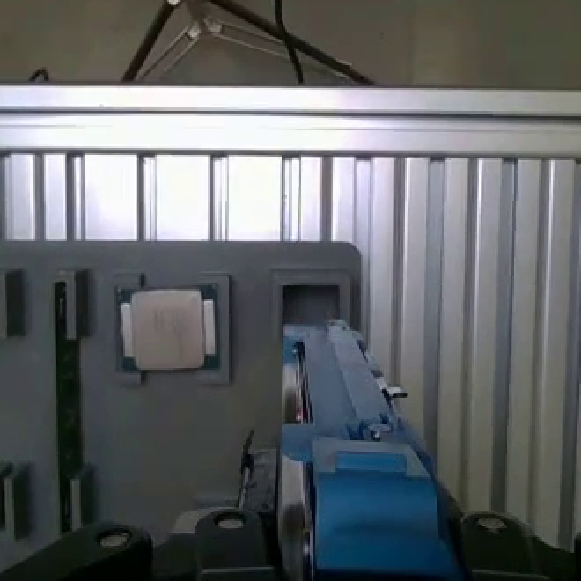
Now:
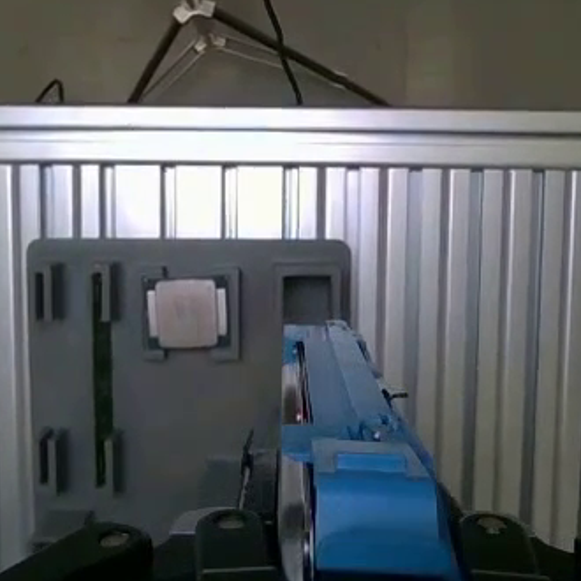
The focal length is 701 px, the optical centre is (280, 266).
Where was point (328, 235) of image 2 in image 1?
[335, 236]
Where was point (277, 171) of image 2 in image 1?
[275, 162]
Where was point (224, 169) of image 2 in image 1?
[213, 160]
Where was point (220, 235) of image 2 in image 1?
[209, 236]
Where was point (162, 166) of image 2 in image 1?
[140, 155]
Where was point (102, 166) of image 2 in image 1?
[70, 155]
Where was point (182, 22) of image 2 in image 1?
[173, 4]
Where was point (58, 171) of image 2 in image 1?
[18, 162]
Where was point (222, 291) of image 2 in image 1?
[210, 303]
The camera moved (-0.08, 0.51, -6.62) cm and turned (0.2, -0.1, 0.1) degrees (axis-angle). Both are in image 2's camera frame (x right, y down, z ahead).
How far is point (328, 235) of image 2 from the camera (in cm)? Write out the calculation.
Same point in image 1: (335, 236)
Lens distortion: small
With the camera's turn undone = (335, 236) rotated by (-0.2, 0.1, -0.1) degrees = (336, 238)
Disparity in x = 336 - 328 = 8 px, too small to triangulate
Depth by eye ≈ 45.0 cm
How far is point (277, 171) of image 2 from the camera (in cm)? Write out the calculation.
Same point in image 1: (275, 162)
Lens distortion: small
With the camera's turn undone = (275, 162) rotated by (-0.2, 0.1, -0.1) degrees = (276, 165)
Disparity in y = 165 - 171 = -6 px, too small to triangulate
Depth by eye ≈ 44.7 cm
